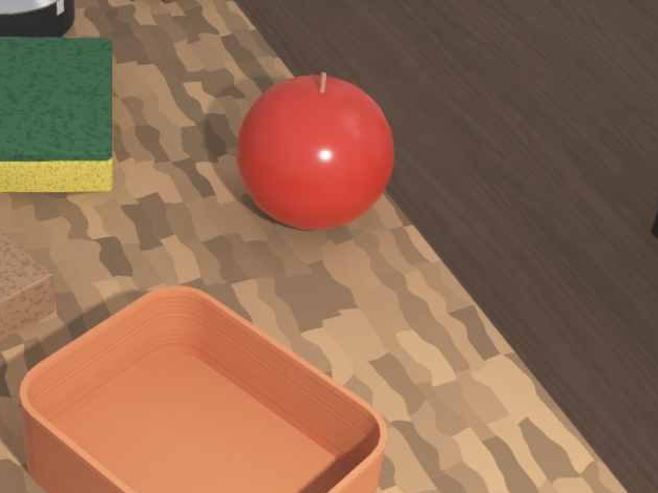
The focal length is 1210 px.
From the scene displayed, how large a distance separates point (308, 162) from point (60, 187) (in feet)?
0.46

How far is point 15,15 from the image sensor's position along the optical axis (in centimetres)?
70.7

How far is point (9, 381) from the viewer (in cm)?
52.9

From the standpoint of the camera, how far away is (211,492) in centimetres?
49.0

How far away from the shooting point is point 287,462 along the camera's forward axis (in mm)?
506

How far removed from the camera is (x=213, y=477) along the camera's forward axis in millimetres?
496

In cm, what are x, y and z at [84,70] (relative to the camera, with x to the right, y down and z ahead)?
(-13.7, -9.8, 67.3)

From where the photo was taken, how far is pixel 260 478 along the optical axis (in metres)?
0.50

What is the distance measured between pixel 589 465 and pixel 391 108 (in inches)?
53.56

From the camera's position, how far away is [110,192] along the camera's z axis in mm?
636

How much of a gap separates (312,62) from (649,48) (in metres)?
0.59

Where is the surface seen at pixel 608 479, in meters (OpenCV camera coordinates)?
(0.120, 0.100, 0.520)

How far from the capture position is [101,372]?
0.52m

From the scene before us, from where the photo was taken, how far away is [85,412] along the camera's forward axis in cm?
51.6

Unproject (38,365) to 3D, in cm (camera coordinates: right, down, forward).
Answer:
(-11.6, 4.8, 48.1)

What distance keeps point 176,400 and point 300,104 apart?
158mm

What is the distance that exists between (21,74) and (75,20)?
4.45 inches
